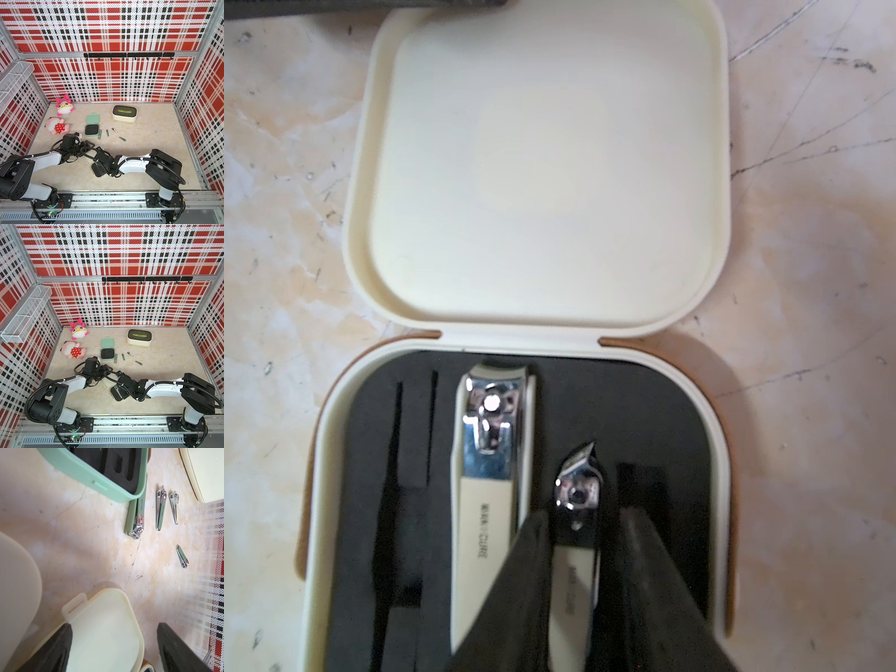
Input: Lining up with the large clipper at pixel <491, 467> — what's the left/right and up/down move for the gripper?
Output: 1.0 inches to the left and 0.4 inches up.
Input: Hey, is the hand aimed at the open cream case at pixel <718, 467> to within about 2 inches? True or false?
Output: true
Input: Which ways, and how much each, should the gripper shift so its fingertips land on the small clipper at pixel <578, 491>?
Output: Shift 0.0 inches to the left, 0.2 inches up and 0.5 inches forward.
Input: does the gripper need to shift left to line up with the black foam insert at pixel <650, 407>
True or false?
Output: false
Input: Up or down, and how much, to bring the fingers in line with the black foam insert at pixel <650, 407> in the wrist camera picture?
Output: I'd say 0.9 inches up.
